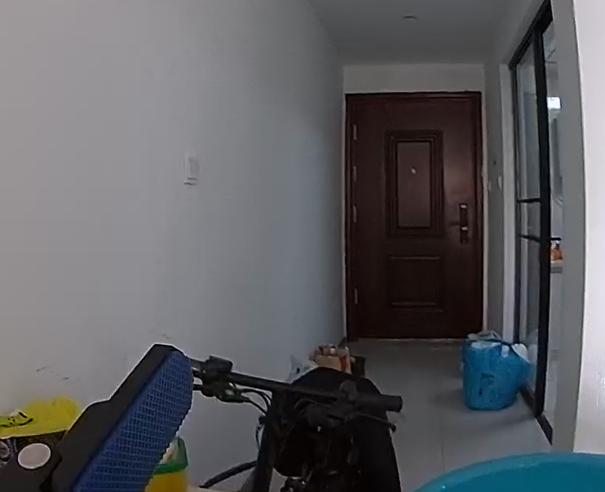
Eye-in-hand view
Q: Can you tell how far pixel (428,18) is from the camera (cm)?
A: approx. 308.0 cm
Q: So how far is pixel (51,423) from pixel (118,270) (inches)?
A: approx. 21.4 in
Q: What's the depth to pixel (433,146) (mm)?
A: approx. 4177 mm
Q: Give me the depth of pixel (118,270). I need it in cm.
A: approx. 115.1 cm
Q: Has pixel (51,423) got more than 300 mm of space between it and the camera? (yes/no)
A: yes
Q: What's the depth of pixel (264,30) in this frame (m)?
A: approx. 2.132 m
